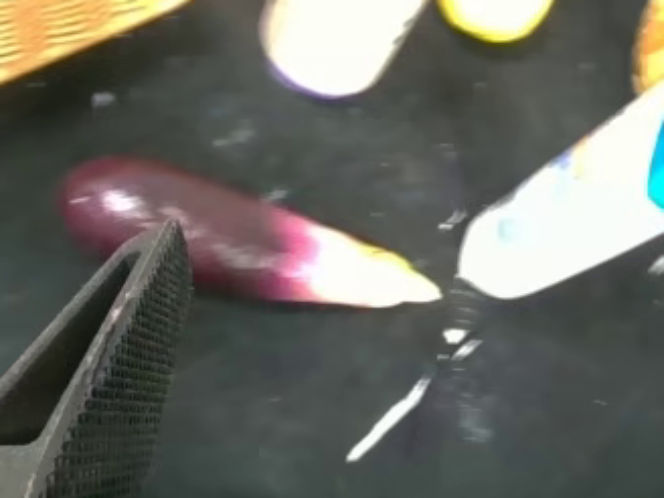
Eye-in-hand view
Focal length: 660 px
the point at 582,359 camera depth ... 34.3 cm
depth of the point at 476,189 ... 35.8 cm
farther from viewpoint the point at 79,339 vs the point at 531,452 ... the point at 531,452
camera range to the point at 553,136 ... 38.7 cm
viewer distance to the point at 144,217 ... 26.1 cm
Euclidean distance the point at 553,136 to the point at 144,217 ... 24.9 cm
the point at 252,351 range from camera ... 29.2 cm
